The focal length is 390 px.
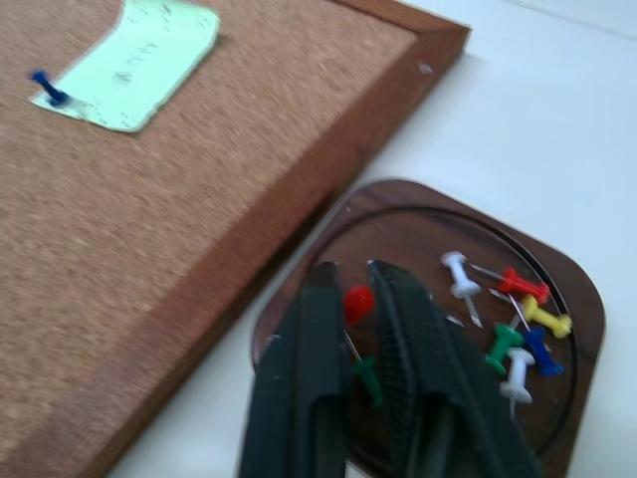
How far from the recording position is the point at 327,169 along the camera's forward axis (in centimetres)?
14.3

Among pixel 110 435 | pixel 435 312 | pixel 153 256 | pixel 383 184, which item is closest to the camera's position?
pixel 435 312

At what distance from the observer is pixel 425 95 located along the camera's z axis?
17.6cm

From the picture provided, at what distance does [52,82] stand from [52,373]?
0.423 feet

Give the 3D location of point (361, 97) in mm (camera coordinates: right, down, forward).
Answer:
(20, -60, 164)

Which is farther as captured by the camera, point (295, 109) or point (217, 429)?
point (295, 109)

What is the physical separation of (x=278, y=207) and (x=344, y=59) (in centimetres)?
8.8

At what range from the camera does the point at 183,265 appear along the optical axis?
12.3cm

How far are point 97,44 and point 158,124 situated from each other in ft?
0.22

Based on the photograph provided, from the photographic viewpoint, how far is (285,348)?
69 mm

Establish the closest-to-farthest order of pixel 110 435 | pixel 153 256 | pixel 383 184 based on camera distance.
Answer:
pixel 110 435
pixel 153 256
pixel 383 184

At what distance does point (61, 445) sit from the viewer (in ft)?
0.31

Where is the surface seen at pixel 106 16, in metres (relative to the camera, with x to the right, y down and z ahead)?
(-0.103, -0.112, 0.194)

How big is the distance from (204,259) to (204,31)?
126mm

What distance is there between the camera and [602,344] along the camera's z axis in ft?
0.41

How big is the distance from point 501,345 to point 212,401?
8.9 cm

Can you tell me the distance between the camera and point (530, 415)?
11.3 cm

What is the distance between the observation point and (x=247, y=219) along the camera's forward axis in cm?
13.1

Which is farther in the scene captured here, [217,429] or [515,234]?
[515,234]

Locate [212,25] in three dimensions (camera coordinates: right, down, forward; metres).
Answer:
(-0.049, -0.105, 0.190)

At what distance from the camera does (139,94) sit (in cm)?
16.3

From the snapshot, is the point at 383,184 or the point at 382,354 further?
the point at 383,184

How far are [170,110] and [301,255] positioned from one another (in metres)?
0.08
